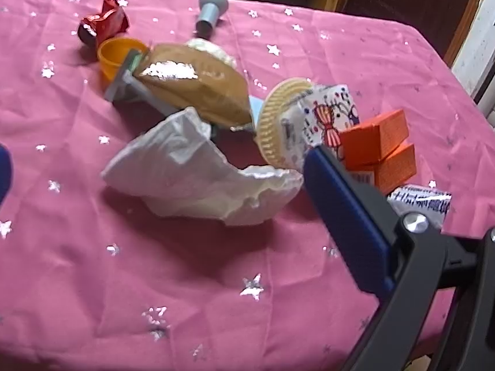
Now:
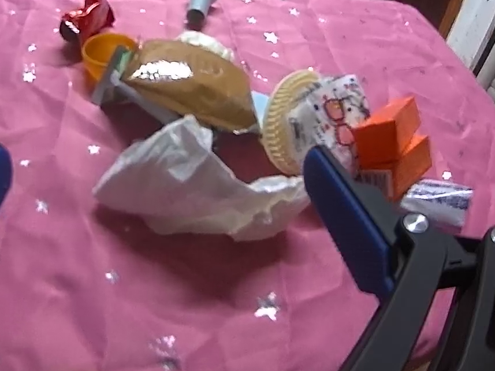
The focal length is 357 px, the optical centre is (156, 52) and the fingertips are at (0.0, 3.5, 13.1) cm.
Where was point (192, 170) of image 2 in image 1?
[190, 154]
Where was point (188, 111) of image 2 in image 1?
[190, 105]
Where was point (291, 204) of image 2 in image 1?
[278, 194]
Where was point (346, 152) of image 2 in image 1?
[332, 153]
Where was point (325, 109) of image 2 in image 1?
[315, 113]
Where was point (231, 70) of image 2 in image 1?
[232, 75]
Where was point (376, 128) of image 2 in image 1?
[360, 132]
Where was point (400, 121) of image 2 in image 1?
[385, 128]
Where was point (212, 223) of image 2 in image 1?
[206, 207]
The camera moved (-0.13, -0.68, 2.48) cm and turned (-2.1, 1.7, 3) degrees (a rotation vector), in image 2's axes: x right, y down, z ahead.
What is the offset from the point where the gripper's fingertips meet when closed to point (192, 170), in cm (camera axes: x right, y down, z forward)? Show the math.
Same point in image 1: (190, 154)
Lens distortion: small
Without the rotation = (190, 154) rotated by (2.1, -1.7, -3) degrees = (184, 138)
Shift in y = 138 - 170 = -32 px
Pixels from centre = 138 - 52 = 86 px
Depth = (focal length * move down - pixels from centre * move ahead) / shift = (357 * (-0.68) - 86 * 2.48) / (-32) = (-242.76 - 213.28) / (-32) = -456.04 / (-32) = 14.3 cm
Right of the camera: about 1.5 cm
Down from the camera: about 4.9 cm
Offset = (right, down, depth) - fingertips = (1.5, 4.9, 14.3) - (0.0, 3.5, 13.1) = (1.5, 1.4, 1.2) cm
Between the fingers? maybe
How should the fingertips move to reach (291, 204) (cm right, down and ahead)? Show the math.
Same point in image 1: (278, 194)
Lens distortion: too large to triangulate
Estimated depth: about 14.7 cm
Right of the camera: about 6.3 cm
Down from the camera: about 7.1 cm
Offset = (right, down, depth) - fingertips = (6.3, 7.1, 14.7) - (0.0, 3.5, 13.1) = (6.3, 3.6, 1.6) cm
Between the fingers? no
